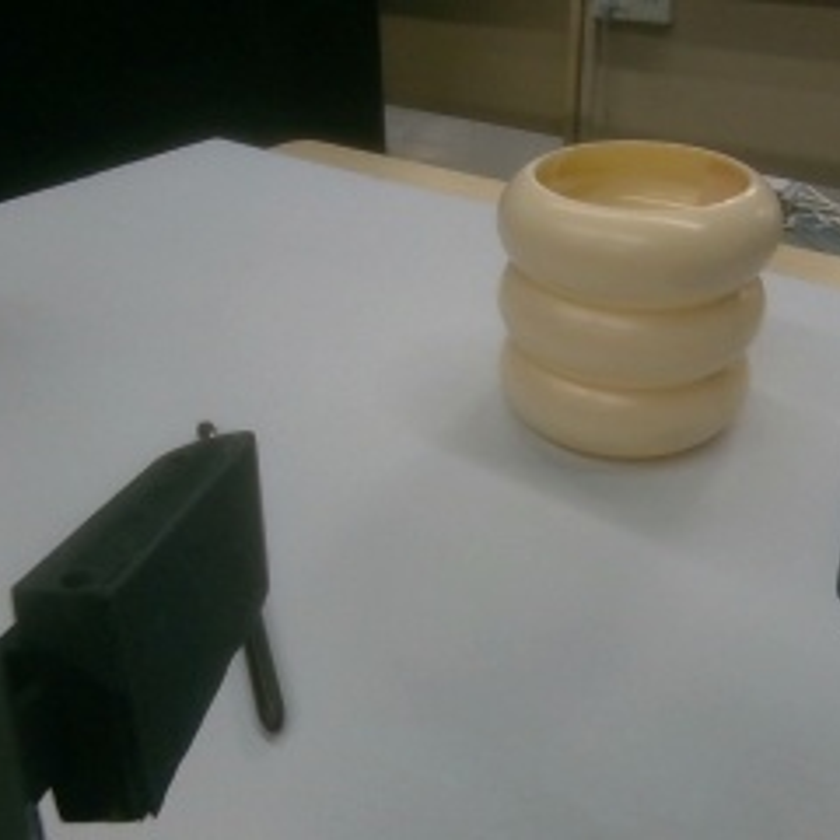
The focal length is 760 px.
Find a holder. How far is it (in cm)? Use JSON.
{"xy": [642, 306], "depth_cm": 25.9}
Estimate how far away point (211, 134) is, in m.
1.118
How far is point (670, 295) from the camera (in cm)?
25.4
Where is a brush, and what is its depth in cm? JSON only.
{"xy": [264, 677], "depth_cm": 22.0}
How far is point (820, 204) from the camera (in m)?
2.332
